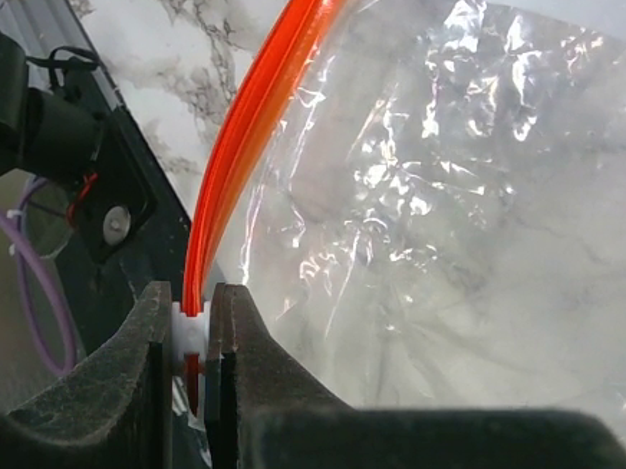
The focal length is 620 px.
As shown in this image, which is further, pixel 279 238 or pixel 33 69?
pixel 33 69

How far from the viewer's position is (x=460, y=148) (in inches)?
12.24

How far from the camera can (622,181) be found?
10.58 inches

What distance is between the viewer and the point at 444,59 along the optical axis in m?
0.33

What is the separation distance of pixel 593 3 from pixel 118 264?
324 millimetres

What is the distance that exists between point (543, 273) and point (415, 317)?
0.198ft

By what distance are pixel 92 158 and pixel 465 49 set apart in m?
0.28

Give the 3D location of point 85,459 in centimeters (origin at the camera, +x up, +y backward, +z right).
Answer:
(-1.6, -4.2, -1.6)

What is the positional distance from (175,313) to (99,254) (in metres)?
0.35

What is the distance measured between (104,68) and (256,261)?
0.817 ft

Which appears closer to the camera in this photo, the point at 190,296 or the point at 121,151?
the point at 190,296

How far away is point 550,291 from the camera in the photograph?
275mm

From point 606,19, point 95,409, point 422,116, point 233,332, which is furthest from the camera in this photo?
point 422,116

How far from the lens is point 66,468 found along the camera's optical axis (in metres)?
0.04

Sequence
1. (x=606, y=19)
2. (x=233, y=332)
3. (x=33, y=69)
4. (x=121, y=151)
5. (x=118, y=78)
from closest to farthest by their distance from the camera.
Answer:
(x=233, y=332) < (x=606, y=19) < (x=121, y=151) < (x=118, y=78) < (x=33, y=69)

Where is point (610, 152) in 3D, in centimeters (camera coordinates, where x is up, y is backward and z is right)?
(3.4, -27.3, 12.1)

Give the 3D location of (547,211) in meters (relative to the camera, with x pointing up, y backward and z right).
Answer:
(0.010, -0.282, 0.099)

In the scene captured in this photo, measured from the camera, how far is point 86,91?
1.632 ft

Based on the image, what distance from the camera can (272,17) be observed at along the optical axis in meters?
0.40

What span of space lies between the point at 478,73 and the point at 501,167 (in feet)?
0.16

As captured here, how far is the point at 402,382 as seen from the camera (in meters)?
0.30

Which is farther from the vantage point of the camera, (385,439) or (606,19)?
(606,19)

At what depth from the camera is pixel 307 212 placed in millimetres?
353
